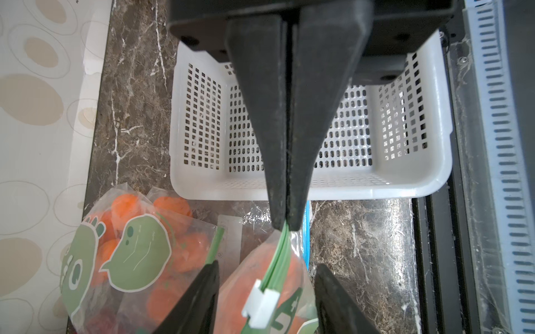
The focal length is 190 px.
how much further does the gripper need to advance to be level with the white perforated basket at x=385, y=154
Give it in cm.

19.6cm

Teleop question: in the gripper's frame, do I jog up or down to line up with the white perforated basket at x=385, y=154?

down

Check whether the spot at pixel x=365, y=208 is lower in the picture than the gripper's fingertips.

no

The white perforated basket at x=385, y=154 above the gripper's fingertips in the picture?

yes

